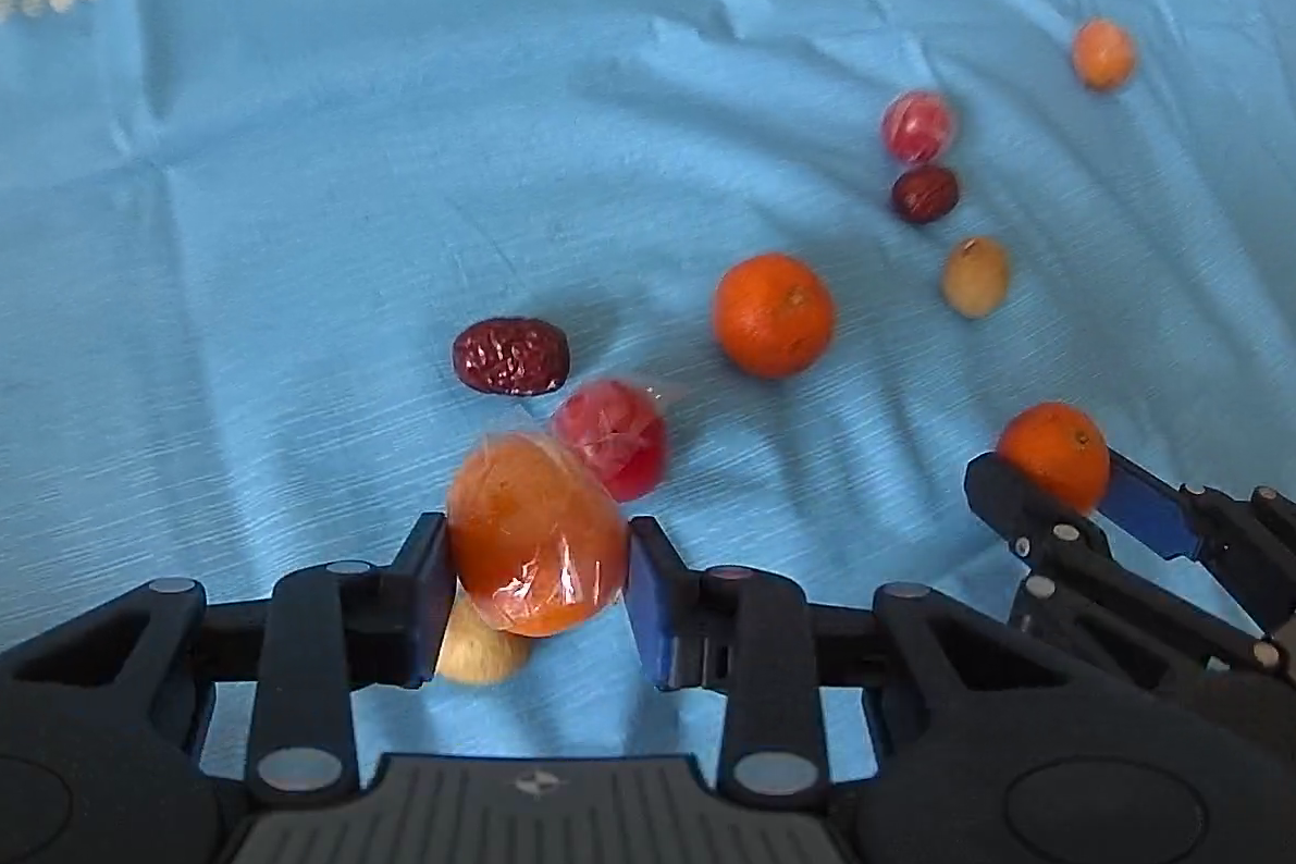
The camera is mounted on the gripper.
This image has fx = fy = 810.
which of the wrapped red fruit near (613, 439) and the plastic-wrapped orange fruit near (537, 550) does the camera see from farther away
the wrapped red fruit
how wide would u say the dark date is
roughly 2 cm
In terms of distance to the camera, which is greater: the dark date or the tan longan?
the dark date
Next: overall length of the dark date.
roughly 3 cm
